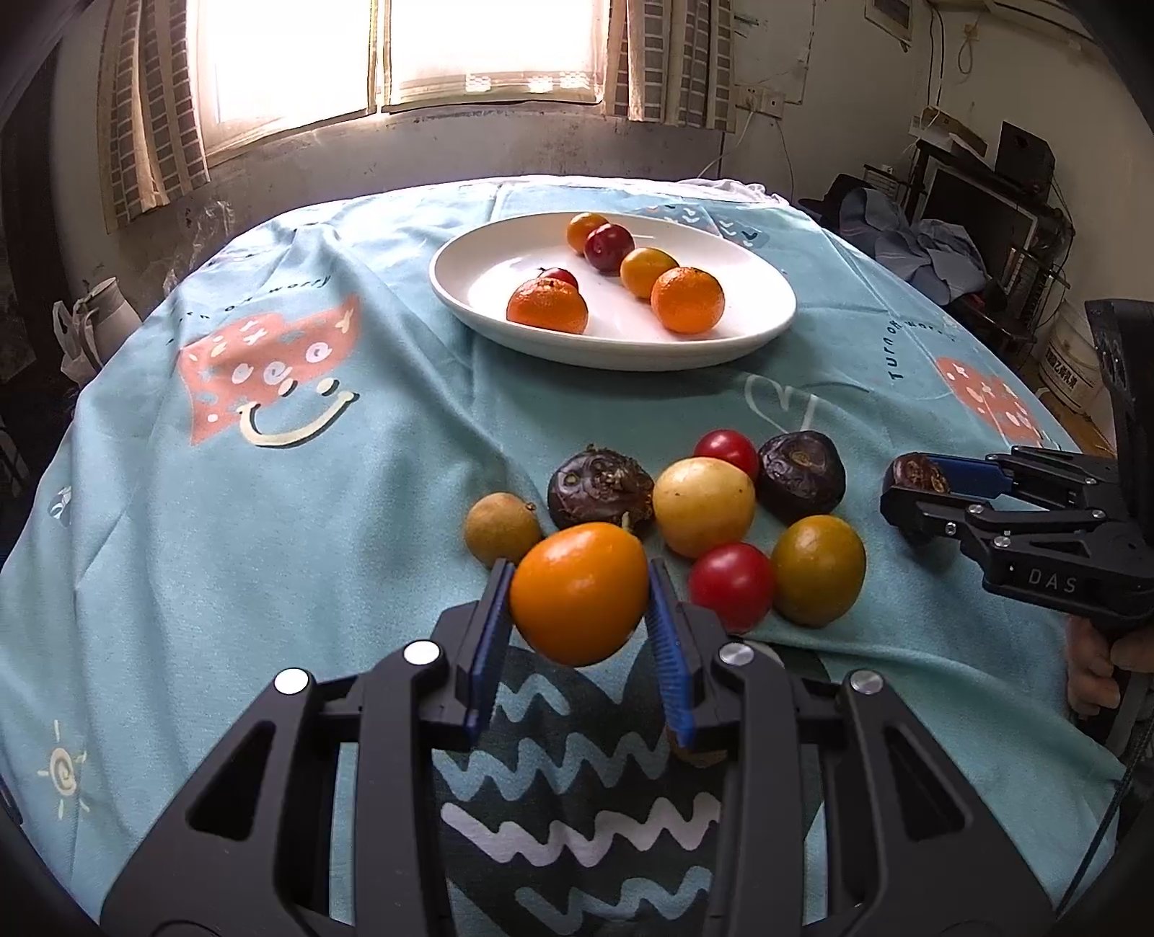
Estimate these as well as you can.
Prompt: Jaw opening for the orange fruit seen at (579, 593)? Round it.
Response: 0.04 m.

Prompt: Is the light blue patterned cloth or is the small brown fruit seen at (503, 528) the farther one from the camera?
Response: The light blue patterned cloth.

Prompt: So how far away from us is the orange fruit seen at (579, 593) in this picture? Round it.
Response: 0.10 m.

